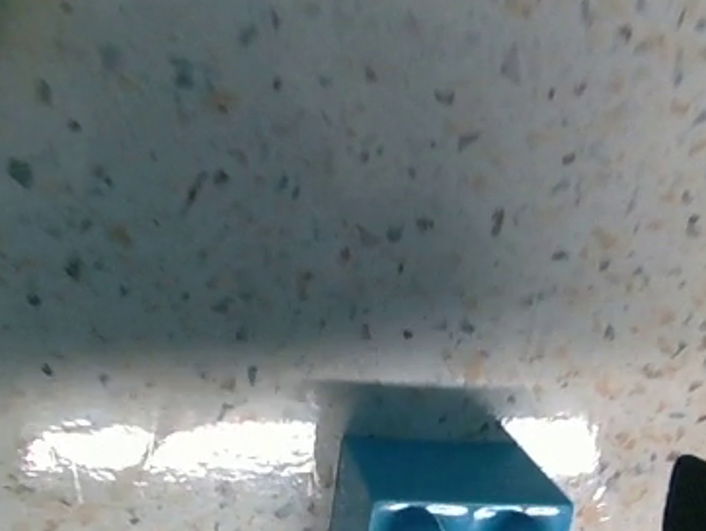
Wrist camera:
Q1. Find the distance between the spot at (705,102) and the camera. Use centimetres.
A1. 12.6 centimetres

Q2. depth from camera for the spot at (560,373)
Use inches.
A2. 5.2 inches

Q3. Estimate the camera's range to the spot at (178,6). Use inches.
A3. 4.1 inches

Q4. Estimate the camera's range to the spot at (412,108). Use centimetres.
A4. 11.5 centimetres

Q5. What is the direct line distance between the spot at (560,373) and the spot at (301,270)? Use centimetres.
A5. 4.9 centimetres

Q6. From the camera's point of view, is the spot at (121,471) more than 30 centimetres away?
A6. no

